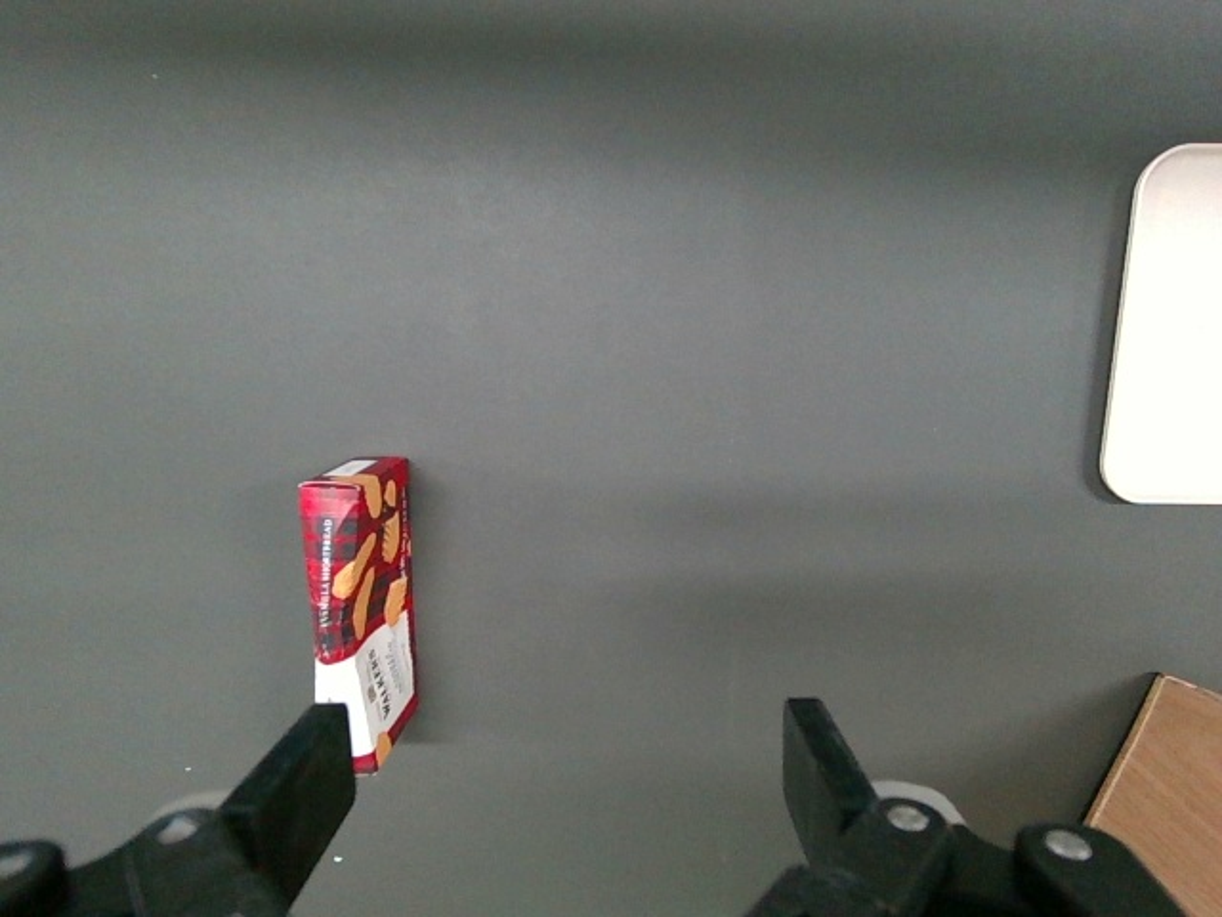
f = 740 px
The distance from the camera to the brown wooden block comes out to 53.9 cm.
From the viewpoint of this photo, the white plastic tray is 54.6 cm away.
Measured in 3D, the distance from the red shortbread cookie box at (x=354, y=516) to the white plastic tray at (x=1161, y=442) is 57.5 cm.
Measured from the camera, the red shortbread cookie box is 45.0 cm away.
